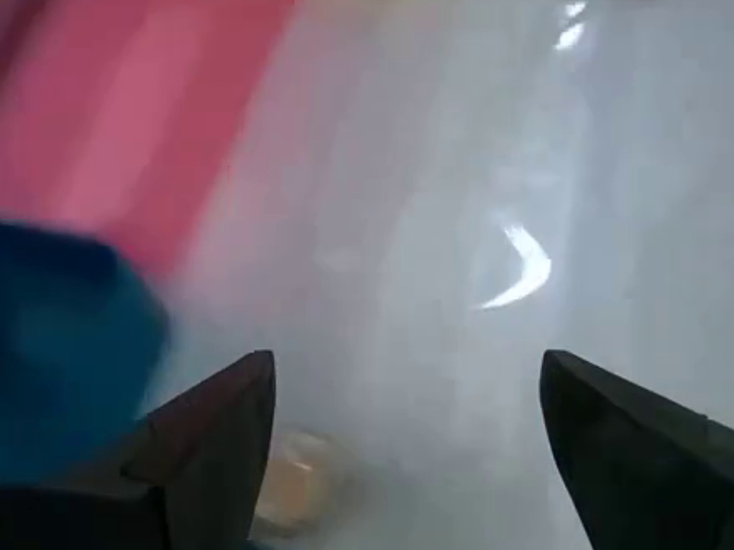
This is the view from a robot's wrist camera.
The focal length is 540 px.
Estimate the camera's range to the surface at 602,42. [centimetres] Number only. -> 30.7
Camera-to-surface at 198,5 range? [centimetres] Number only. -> 34.9
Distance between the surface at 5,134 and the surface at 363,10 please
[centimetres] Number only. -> 23.5
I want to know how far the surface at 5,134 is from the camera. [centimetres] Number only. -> 33.3
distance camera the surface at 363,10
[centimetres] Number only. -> 33.6
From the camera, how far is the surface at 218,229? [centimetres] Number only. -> 29.9
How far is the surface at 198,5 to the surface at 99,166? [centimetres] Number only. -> 12.4
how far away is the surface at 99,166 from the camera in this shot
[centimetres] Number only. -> 31.8
